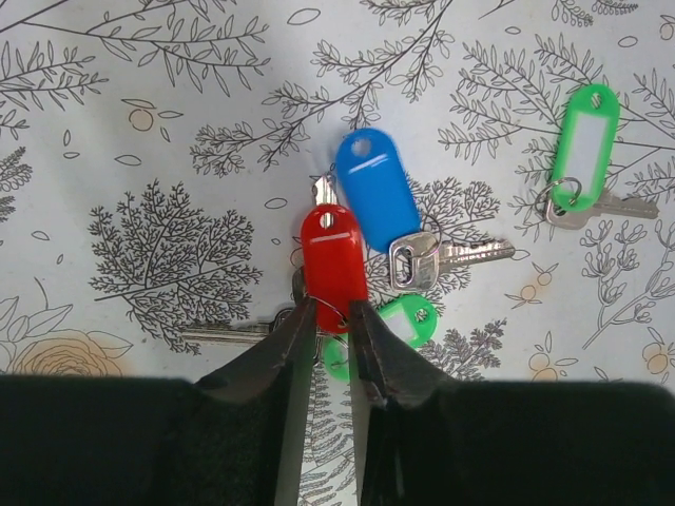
Suppose a hand passes sideways just in front of the lens, blocking the blue-tagged key seen at 369,169 later than the green tag seen at 592,118. From which side, right or left, did it enter? Right.
If the photo were cut vertically halfway between the green tag seen at 592,118 and the blue-tagged key seen at 369,169, would the blue-tagged key seen at 369,169 be on the right or left piece? Left.
With y growing downward, would a filter keeping objects whose y is greater than the y of the green tag seen at 592,118 keep the red-tagged key seen at 331,250? Yes.
